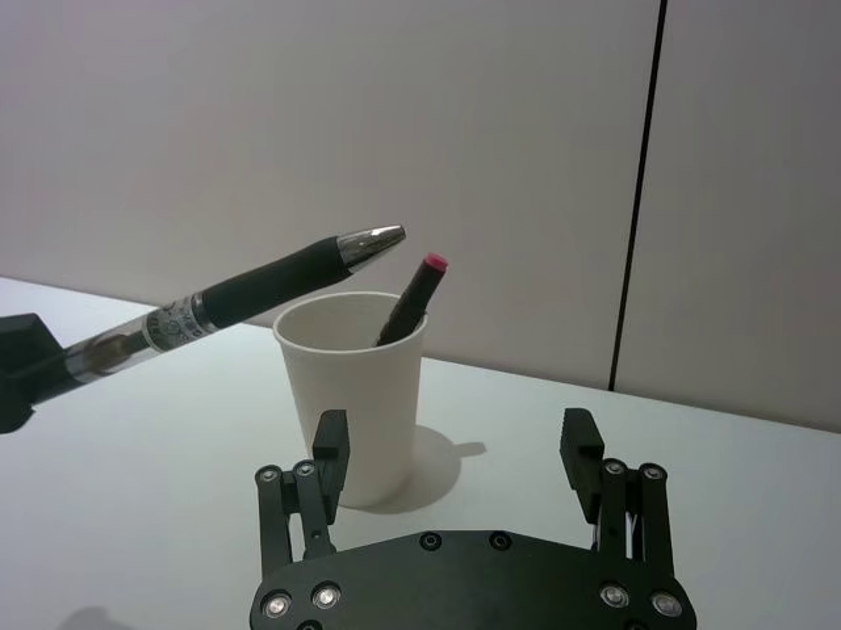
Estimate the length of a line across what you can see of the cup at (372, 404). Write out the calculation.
True span ≈ 12.8 cm
Edge pixels: (340, 293), (397, 488)
Span in the image = √((397 − 340)² + (488 − 293)²) = 203 px
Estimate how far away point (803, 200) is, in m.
0.34
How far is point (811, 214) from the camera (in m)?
0.34
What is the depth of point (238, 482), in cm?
33.6
